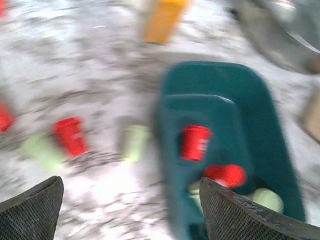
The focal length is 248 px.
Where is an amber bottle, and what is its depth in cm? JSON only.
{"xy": [164, 19], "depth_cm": 33.4}
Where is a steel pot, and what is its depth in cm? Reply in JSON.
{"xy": [284, 32], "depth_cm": 35.8}
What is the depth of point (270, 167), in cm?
33.0
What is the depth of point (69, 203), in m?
0.29
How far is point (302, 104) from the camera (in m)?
0.43
